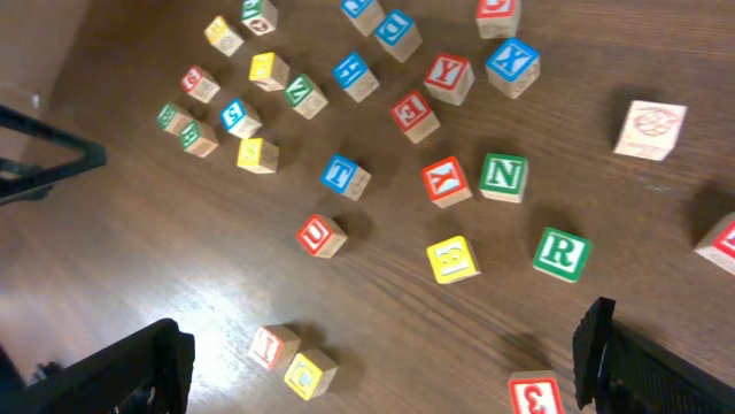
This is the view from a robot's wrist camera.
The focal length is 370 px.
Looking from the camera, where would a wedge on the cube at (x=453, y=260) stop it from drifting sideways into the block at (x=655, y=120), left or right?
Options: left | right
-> right
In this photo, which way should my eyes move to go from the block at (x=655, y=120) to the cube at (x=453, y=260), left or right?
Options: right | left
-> left
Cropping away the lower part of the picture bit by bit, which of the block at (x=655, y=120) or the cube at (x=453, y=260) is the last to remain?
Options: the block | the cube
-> the block
